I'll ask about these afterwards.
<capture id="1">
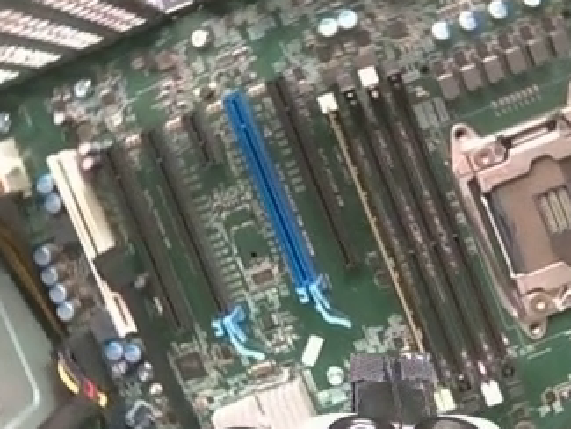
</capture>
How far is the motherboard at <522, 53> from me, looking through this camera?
Roughly 0.293 metres from the viewpoint.
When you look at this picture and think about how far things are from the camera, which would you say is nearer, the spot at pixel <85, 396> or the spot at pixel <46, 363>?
the spot at pixel <85, 396>
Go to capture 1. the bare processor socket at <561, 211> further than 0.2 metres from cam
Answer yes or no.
Yes.
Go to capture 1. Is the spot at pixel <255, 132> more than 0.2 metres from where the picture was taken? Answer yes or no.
Yes.
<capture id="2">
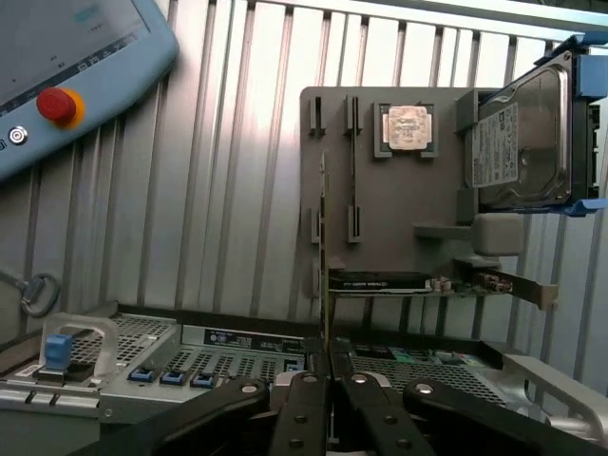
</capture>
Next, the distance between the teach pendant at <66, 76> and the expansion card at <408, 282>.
It comes to 0.366 metres.
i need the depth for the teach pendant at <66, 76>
Somewhere near 0.349 metres.
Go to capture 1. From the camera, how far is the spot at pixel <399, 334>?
The spot at pixel <399, 334> sits about 0.323 metres away.
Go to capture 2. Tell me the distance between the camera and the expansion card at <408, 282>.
It's about 0.315 metres away.
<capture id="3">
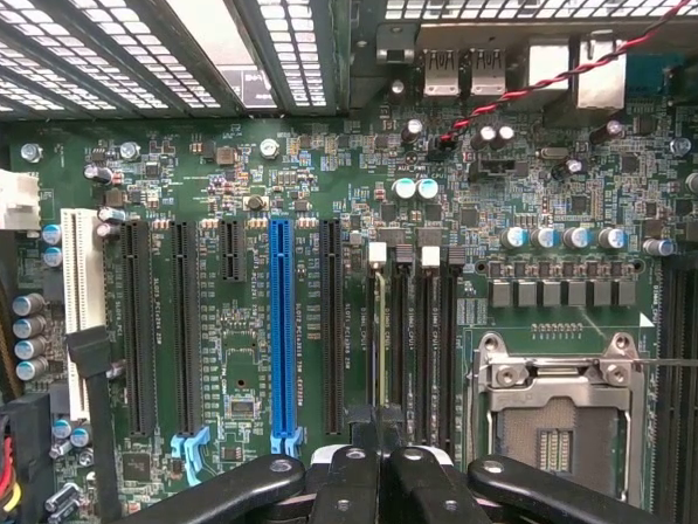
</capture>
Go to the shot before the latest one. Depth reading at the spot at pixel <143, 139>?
About 0.383 metres.
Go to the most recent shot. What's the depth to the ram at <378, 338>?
It's roughly 0.198 metres from the lens.
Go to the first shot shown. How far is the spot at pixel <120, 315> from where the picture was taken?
The spot at pixel <120, 315> sits about 0.325 metres away.
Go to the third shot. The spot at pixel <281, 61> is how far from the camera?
0.139 metres.
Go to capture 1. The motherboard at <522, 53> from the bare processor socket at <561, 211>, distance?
Straight line: 0.074 metres.
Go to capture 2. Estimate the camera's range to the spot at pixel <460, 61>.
The depth is 0.393 metres.
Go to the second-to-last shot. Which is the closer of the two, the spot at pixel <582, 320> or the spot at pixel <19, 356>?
The spot at pixel <19, 356>, I think.
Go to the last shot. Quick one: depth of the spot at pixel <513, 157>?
Depth: 0.196 metres.
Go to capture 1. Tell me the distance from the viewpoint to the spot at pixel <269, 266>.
Looks like 0.327 metres.
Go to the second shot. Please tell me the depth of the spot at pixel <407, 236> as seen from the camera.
The camera is 0.385 metres from the spot at pixel <407, 236>.
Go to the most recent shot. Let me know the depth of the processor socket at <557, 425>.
Roughly 0.198 metres.
